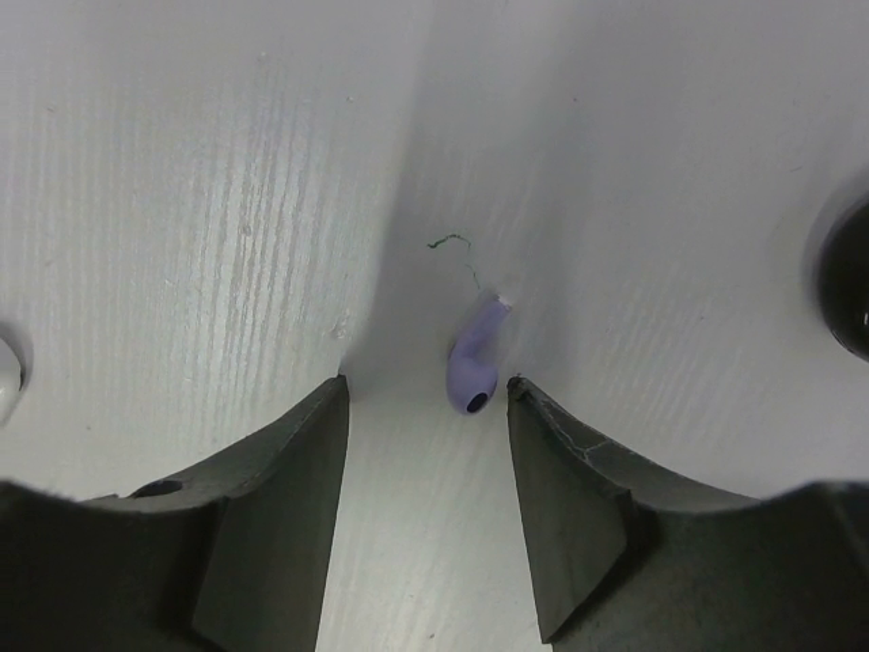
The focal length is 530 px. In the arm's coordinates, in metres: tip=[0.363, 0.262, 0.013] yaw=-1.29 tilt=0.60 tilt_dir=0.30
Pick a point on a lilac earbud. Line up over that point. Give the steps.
Lilac earbud: at (471, 379)
Where the gripper would land: (428, 385)
Gap right in the image ≈ 0.012 m
Gap up in the image ≈ 0.003 m
Image right, in the arm's axes = (cos(yaw), sin(yaw)) = (cos(-1.29), sin(-1.29)) = (0.277, -0.961)
Image up, in the arm's axes = (-sin(yaw), cos(yaw)) = (0.961, 0.277)
Move = gap right × image right + gap up × image up = 0.012 × (0.277, -0.961) + 0.003 × (0.961, 0.277) = (0.006, -0.011) m
Goal = tip + move = (0.363, 0.262) + (0.006, -0.011) = (0.369, 0.251) m
Length of the move = √(0.006² + (-0.011)²) = 0.013 m
Already lined up (within 0.02 m)? 0.013 < 0.02, so yes
